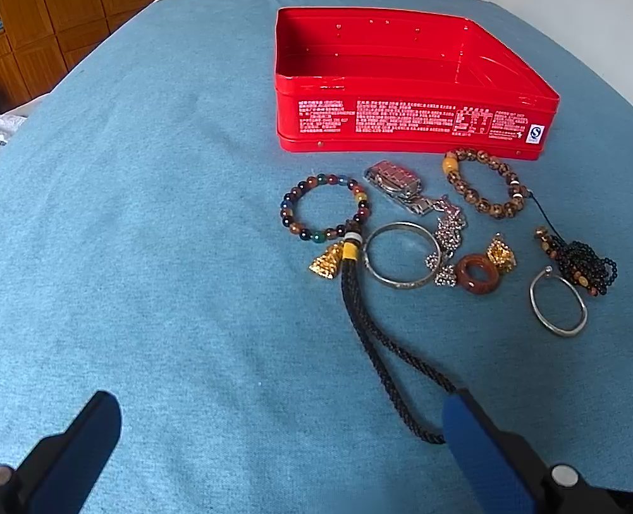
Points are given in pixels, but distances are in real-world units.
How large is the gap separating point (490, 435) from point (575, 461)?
132 mm

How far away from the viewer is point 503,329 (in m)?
0.199

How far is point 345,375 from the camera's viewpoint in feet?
0.598

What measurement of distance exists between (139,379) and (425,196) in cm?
22.1

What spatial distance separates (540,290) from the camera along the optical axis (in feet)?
0.715

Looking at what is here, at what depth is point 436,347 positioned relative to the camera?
193mm

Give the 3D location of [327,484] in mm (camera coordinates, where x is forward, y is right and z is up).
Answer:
(148, 7, -98)

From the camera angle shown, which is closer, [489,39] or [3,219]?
[3,219]

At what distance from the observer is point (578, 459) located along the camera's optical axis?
0.148 meters

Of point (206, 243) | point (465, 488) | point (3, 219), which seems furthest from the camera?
point (3, 219)

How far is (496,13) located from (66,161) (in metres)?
0.987

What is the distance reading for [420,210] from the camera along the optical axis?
25.8cm

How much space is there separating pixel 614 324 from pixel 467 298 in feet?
0.378

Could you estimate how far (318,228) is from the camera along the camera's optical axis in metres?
0.246

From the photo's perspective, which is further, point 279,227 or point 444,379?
point 279,227

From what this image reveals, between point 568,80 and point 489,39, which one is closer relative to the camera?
point 489,39

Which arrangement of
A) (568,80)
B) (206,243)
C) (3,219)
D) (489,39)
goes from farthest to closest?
(568,80), (489,39), (3,219), (206,243)

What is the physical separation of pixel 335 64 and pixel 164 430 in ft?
1.386

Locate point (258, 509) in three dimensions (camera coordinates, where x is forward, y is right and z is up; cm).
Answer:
(13.9, -2.3, -10.7)

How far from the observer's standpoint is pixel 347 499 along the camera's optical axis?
14.3cm

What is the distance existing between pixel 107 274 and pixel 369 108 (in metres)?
0.218

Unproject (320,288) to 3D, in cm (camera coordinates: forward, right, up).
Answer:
(21.6, 0.3, -1.8)

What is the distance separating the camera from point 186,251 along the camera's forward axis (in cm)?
23.3
